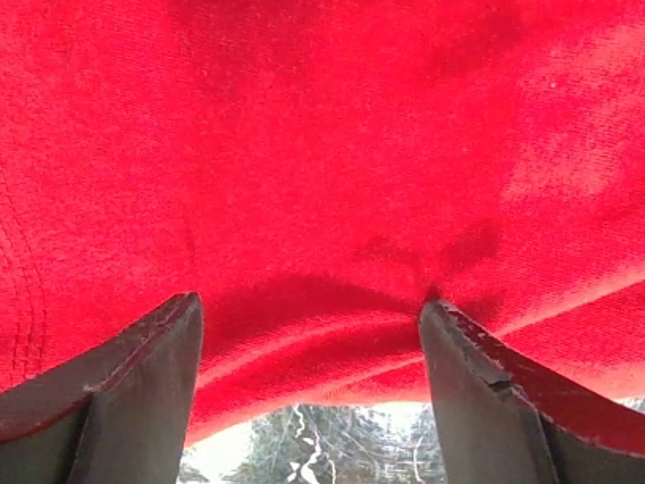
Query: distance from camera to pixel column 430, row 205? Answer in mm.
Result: 144
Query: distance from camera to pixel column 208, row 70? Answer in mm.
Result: 125
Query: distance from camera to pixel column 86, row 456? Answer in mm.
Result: 77
